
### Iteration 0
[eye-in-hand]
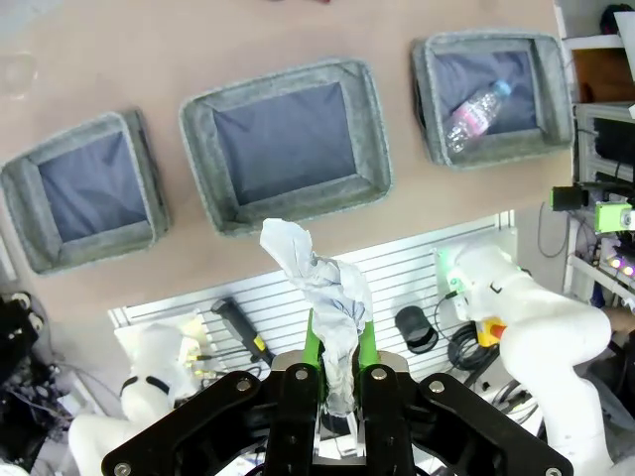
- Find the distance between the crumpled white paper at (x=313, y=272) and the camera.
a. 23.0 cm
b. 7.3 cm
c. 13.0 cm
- c
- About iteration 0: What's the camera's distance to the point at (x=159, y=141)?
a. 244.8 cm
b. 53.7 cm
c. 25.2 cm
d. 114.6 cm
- b

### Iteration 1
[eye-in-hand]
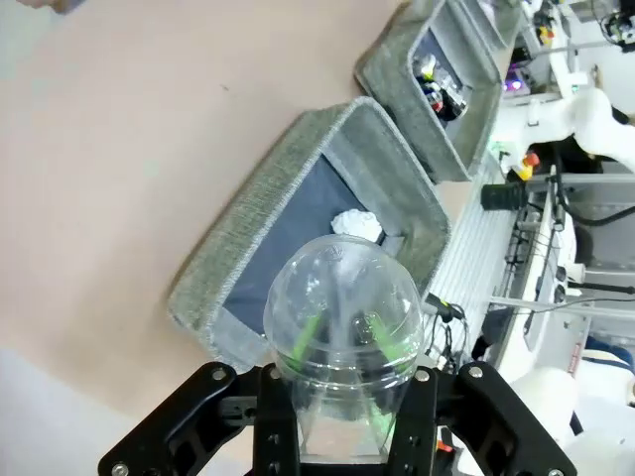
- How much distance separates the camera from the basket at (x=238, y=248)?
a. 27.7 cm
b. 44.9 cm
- a
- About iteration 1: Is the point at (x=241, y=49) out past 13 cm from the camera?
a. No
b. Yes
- b

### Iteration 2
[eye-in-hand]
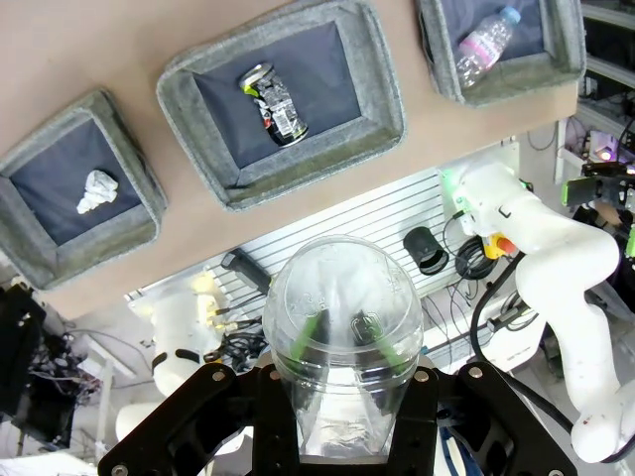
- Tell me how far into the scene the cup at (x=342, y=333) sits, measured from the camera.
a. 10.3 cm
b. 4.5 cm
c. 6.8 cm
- a
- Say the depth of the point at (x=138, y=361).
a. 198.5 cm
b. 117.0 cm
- a
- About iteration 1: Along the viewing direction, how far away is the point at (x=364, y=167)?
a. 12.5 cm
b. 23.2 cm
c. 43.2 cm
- c
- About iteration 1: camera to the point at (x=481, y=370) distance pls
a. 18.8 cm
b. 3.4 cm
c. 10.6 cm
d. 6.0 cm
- c
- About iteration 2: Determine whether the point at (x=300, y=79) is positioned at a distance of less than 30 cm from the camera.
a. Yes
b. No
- b
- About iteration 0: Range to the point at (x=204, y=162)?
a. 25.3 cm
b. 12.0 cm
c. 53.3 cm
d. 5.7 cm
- c
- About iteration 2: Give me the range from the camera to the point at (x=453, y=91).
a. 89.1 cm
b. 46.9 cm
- b
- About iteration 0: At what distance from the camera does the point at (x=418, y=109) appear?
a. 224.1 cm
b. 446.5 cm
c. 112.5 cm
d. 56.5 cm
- d
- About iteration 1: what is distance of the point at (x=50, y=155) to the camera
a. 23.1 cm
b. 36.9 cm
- a
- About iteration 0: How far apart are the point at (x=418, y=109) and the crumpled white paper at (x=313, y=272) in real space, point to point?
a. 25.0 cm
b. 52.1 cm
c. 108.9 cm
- b
